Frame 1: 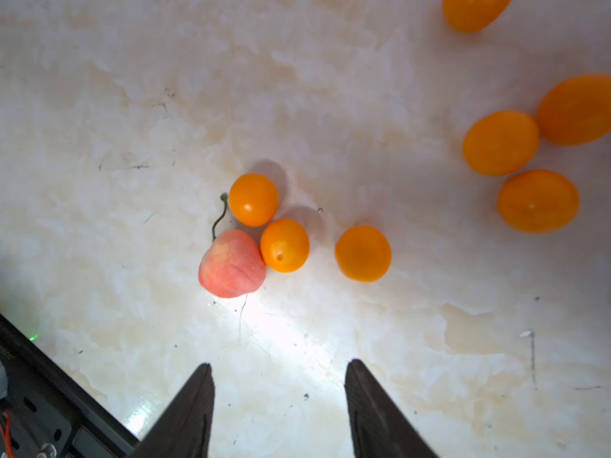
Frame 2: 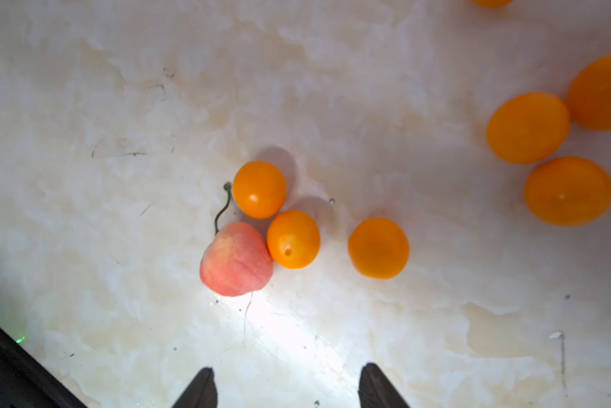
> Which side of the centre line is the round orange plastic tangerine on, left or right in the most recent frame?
right
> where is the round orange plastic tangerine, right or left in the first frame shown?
right
